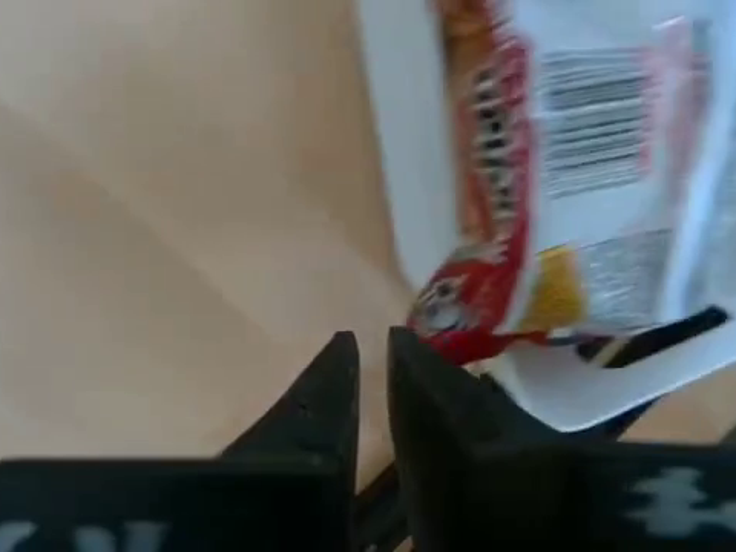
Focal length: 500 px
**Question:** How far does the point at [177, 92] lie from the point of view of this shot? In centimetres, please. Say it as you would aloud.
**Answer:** Sixteen centimetres.

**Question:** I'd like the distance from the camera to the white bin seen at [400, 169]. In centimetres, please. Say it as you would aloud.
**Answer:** Nineteen centimetres.

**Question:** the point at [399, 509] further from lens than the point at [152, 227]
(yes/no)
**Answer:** Yes.

